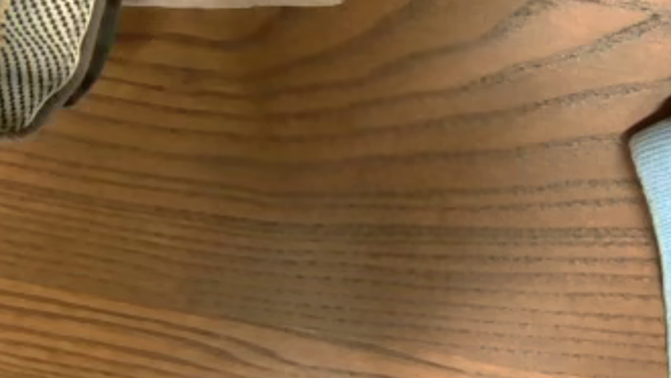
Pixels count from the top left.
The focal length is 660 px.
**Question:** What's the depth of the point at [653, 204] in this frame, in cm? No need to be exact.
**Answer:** Somewhere near 20 cm.

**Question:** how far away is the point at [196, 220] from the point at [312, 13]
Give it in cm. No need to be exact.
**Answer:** About 8 cm apart.

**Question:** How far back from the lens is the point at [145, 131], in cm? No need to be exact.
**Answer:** Approximately 22 cm.

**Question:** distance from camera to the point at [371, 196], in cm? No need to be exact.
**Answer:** The camera is 22 cm from the point at [371, 196].

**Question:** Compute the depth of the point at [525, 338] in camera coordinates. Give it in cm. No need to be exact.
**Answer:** 22 cm, roughly.

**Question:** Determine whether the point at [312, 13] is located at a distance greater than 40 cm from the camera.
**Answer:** no

